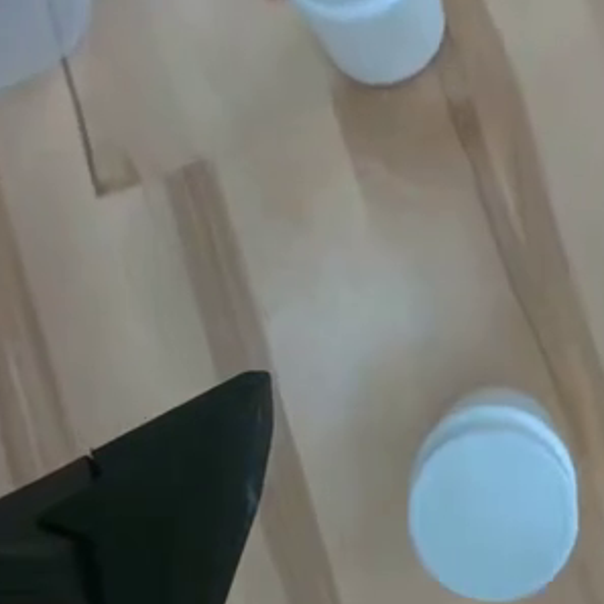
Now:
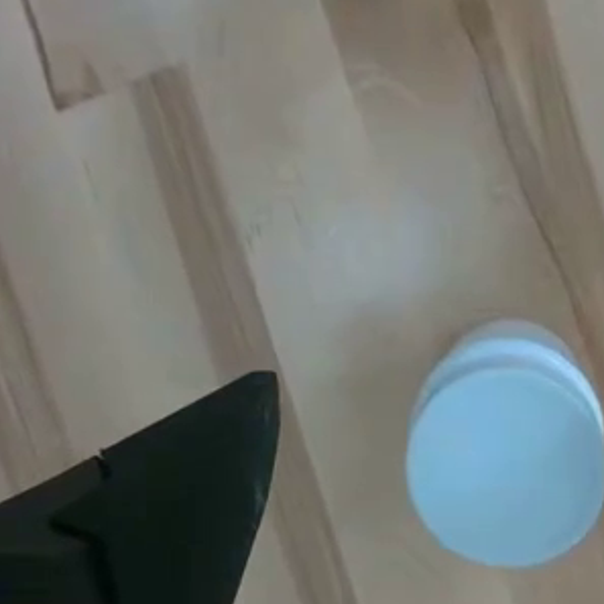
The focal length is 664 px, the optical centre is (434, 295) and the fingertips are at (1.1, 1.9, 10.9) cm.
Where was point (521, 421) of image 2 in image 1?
[506, 475]
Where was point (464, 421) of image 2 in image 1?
[459, 474]
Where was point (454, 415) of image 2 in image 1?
[450, 469]
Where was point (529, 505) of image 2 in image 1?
[513, 546]
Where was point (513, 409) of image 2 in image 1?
[500, 465]
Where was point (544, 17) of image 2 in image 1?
[525, 127]
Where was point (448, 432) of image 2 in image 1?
[445, 482]
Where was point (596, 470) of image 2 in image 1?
[569, 519]
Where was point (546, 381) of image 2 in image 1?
[527, 441]
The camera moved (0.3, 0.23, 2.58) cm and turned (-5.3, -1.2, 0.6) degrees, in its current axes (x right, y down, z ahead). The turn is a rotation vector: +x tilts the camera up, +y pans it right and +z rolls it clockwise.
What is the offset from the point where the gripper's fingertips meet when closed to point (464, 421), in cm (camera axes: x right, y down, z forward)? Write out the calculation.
Same point in image 1: (459, 474)
Lens distortion: small
Corrected for the turn = (459, 474) rotated by (5.3, 1.2, -0.6) degrees = (474, 409)
Shift in y = 409 − 421 = -12 px
Pixels from centre = 409 − 295 = 114 px
Depth = (focal length × move down − pixels from centre × move ahead) ÷ shift = (664 × 0.23 − 114 × 2.58) ÷ (-12) = (152.72 − 294.12) ÷ (-12) = -141.4 ÷ (-12) = 11.8 cm
Right of the camera = (x − centre x) × depth ÷ focal length = (464 − 434) × 11.8 ÷ 664 = 0.5 cm
Down from the camera = (y − centre y) × depth ÷ focal length = (421 − 295) × 11.8 ÷ 664 = 2.2 cm
Offset = (right, down, depth) − fingertips = (0.5, 2.2, 11.8) − (1.1, 1.9, 10.9) = (-0.6, 0.3, 0.9) cm
Between the fingers? maybe
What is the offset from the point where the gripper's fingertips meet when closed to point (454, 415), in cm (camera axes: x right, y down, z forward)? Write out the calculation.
Same point in image 1: (450, 469)
Lens distortion: small
Corrected for the turn = (450, 469) rotated by (5.3, 1.2, -0.6) degrees = (465, 405)
Shift in x = 465 − 454 = 11 px
Pixels from centre = 465 − 434 = 31 px
Depth = (focal length × move right − pixels from centre × move ahead) ÷ shift = (664 × 0.3 − 31 × 2.58) ÷ 11 = (199.2 − 79.98) ÷ 11 = 119.22 ÷ 11 = 10.8 cm
Right of the camera = (x − centre x) × depth ÷ focal length = (454 − 434) × 10.8 ÷ 664 = 0.3 cm
Down from the camera = (y − centre y) × depth ÷ focal length = (415 − 295) × 10.8 ÷ 664 = 2.0 cm
Offset = (right, down, depth) − fingertips = (0.3, 2.0, 10.8) − (1.1, 1.9, 10.9) = (-0.8, 0.1, -0.1) cm
Between the fingers? yes
